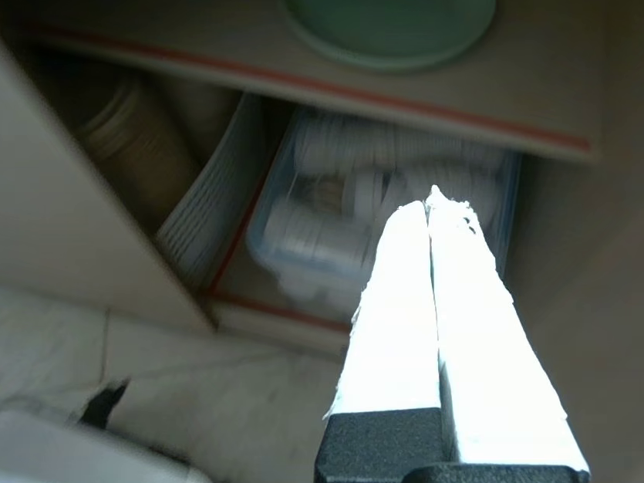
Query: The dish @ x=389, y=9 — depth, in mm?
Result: about 466 millimeters
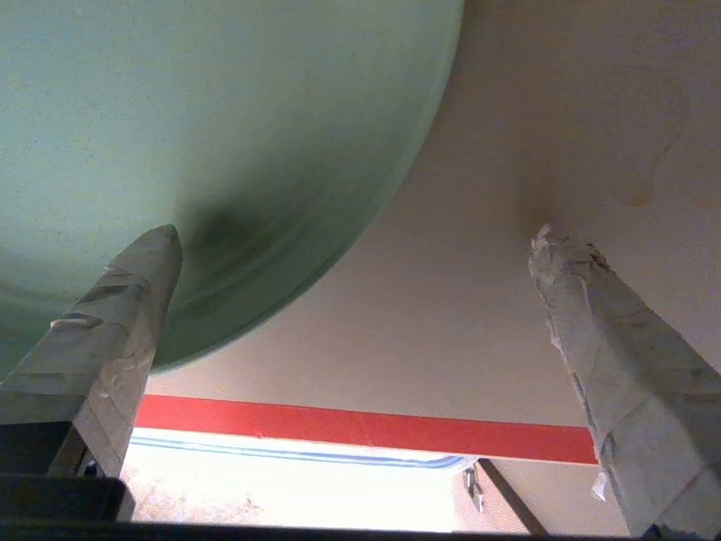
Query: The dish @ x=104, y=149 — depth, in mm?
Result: about 129 millimeters
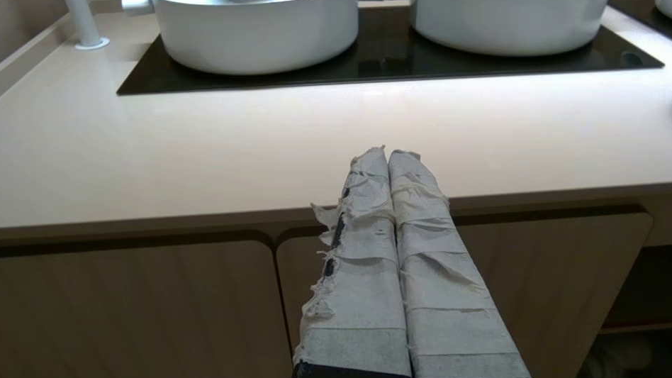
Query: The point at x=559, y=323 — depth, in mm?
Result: about 563 millimeters
